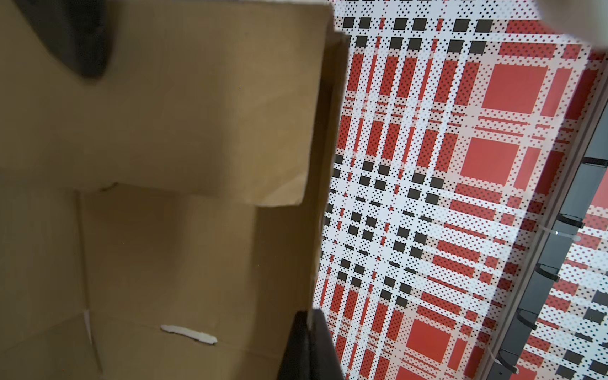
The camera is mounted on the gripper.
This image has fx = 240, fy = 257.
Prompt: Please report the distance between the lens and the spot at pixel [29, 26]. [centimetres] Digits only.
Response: 7.0

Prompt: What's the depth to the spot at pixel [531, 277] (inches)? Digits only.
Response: 15.2

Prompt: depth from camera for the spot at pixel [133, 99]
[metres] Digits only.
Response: 0.075

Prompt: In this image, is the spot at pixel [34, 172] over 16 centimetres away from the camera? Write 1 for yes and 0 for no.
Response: 0

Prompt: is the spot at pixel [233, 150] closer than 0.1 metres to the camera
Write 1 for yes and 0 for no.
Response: 1

